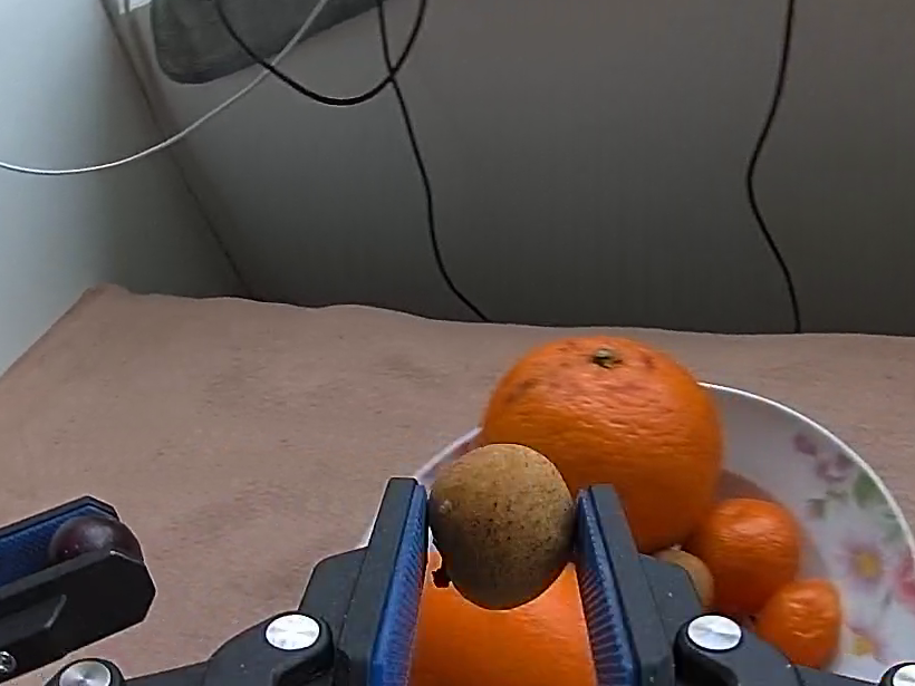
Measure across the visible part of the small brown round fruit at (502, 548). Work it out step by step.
Real span ≈ 3.0 cm
Edge pixels: (502, 444), (502, 610)
Apparent span = 610 - 444 = 166 px
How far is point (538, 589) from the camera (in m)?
0.116
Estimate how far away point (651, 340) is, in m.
0.312
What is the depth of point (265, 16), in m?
0.433
